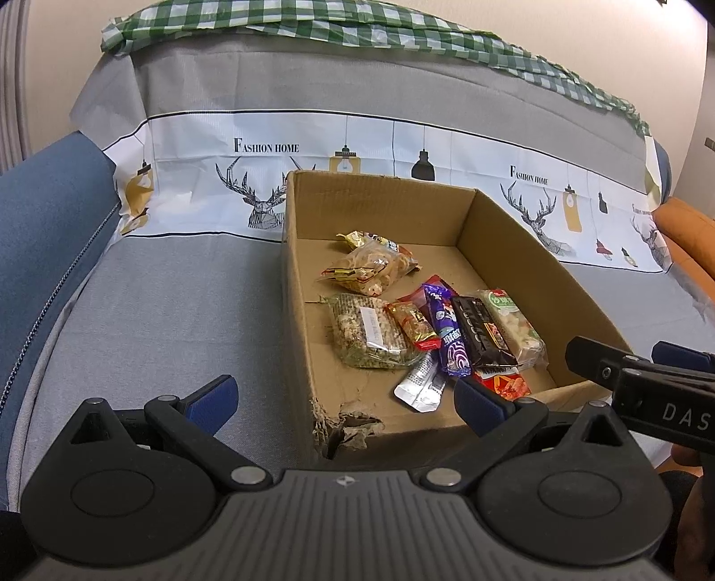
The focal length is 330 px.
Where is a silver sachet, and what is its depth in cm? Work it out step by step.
Location: (420, 385)
Opposite edges: (411, 370), (441, 397)
Span in the image = √((441 − 411)² + (397 − 370)²) = 40 px
Actual span ≈ 3.7 cm
Depth = focal length × actual span / span in the image = 330 × 3.7 / 40 = 30.5 cm
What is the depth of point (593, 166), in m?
0.74
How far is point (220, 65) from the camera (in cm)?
47.4
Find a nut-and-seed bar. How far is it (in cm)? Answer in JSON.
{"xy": [371, 333], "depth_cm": 29.7}
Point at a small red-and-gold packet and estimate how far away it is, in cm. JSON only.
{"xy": [414, 329], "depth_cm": 29.8}
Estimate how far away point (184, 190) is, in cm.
55.6
